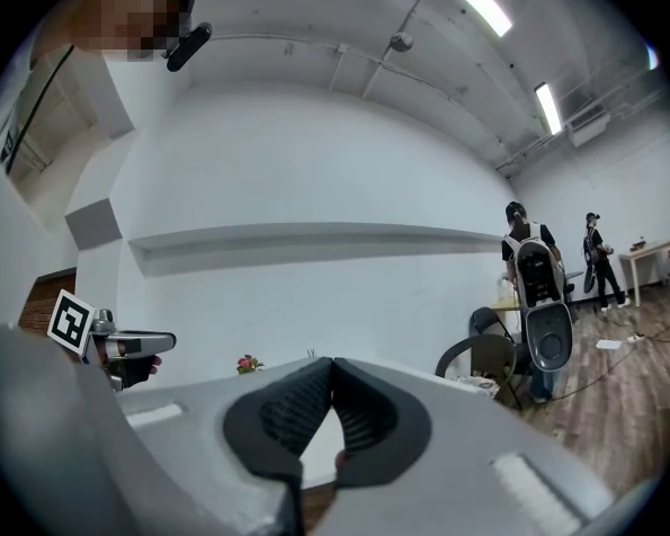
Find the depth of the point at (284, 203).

0.799 m

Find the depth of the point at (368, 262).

1.053 m

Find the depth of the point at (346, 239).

1.040 m

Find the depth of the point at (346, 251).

1.020 m

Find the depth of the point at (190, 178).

0.675 m

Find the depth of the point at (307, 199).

0.843 m

